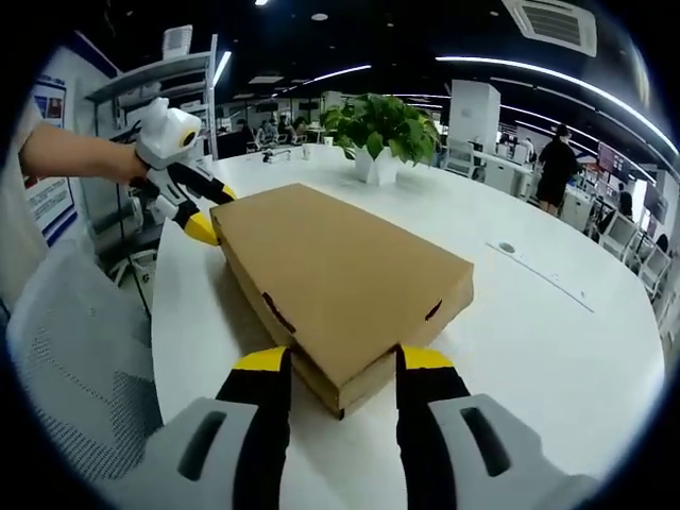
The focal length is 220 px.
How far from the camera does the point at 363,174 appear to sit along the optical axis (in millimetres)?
692

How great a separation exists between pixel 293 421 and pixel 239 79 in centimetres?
671.7

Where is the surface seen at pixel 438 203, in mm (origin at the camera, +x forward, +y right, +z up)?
(568, 268, 132)

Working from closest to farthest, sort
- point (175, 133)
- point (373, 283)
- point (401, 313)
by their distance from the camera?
point (401, 313) < point (373, 283) < point (175, 133)

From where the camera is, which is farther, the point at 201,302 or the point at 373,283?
the point at 201,302

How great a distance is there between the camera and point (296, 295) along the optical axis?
140 mm

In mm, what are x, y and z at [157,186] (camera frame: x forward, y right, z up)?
(187, -212, 75)

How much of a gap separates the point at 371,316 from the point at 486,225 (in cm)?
48.7

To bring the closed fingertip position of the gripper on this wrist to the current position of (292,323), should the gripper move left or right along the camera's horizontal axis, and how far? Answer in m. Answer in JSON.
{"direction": "left", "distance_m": 0.039}

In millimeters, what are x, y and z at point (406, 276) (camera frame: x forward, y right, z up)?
(153, 46, -18)

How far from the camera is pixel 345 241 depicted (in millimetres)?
194

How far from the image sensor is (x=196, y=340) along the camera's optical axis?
19.6 cm

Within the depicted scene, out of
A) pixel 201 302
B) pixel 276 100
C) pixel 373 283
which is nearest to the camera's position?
pixel 373 283

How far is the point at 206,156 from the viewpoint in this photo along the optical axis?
104.9cm

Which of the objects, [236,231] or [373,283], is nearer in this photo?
[373,283]

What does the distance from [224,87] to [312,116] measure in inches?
111.91

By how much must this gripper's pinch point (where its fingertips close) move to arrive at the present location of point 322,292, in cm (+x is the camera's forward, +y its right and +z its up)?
(1.4, -2.3, 2.9)

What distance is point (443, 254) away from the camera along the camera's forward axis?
175mm

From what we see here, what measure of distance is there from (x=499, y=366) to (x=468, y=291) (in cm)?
10.7

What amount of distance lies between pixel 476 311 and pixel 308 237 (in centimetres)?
22.5

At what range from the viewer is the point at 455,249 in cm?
36.8

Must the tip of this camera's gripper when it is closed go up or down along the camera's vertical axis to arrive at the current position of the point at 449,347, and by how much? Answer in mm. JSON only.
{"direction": "down", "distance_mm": 46}

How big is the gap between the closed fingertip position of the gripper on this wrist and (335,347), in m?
0.03

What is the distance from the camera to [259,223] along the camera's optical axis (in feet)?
0.74

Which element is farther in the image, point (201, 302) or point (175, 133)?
point (201, 302)

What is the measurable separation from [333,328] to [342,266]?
0.188 ft

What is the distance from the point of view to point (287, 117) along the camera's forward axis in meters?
5.53
